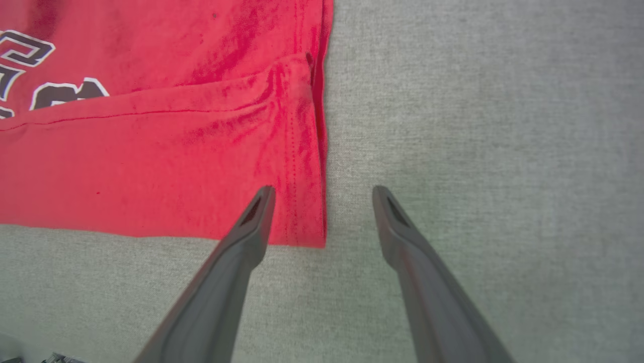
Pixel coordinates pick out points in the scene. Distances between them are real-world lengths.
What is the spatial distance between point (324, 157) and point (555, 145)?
116mm

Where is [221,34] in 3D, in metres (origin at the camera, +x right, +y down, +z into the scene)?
(-0.060, -0.087, 0.146)

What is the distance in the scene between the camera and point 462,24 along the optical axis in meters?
0.131

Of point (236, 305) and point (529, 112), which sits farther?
point (529, 112)

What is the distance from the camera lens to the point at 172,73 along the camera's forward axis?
0.495ft

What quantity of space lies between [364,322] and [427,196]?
74 mm

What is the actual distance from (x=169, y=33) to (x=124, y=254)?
0.482 feet

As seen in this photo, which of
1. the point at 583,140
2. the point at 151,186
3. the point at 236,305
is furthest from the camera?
the point at 151,186

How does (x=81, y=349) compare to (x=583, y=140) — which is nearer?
(x=583, y=140)

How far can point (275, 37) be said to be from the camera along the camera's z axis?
144 millimetres

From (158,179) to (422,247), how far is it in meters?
0.151

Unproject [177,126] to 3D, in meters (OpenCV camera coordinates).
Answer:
(-0.085, -0.031, 0.145)

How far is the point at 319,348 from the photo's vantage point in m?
0.133

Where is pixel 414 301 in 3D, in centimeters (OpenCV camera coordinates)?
(2.6, 3.4, 6.7)

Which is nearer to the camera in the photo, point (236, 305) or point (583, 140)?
point (236, 305)

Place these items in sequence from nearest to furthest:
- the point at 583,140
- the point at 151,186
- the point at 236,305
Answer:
the point at 236,305 < the point at 583,140 < the point at 151,186

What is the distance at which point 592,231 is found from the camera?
0.371ft

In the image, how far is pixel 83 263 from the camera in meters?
0.162

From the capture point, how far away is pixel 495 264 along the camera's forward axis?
0.120 meters

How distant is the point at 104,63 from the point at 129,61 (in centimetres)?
1.9

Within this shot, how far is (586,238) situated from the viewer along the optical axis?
113 mm

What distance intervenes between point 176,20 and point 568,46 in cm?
23.0

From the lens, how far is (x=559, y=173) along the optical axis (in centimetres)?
11.7
